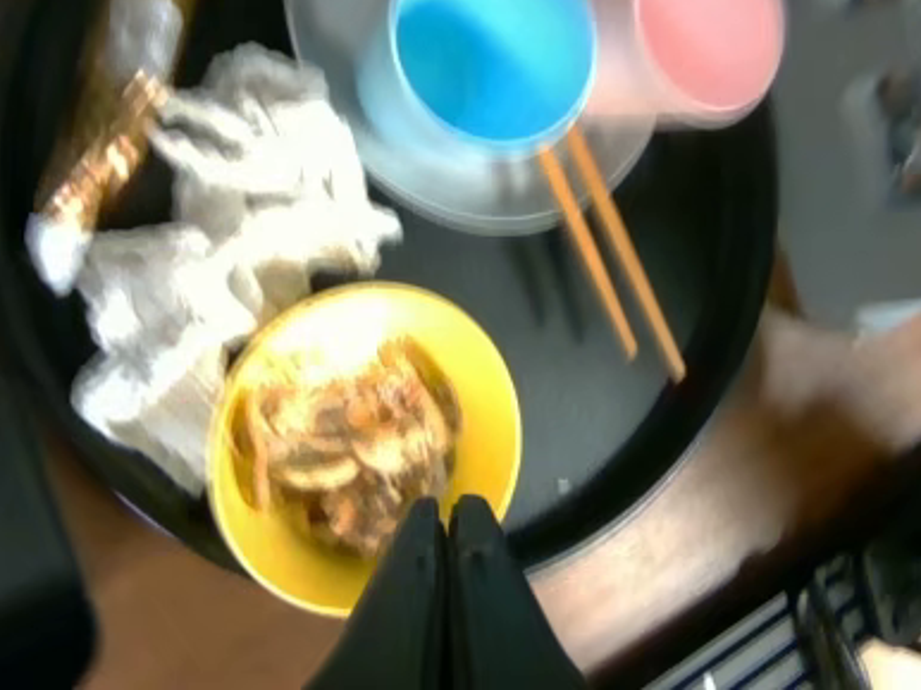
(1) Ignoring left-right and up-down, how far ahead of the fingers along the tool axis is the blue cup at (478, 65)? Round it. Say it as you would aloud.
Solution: twenty-six centimetres
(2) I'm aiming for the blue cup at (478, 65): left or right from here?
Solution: right
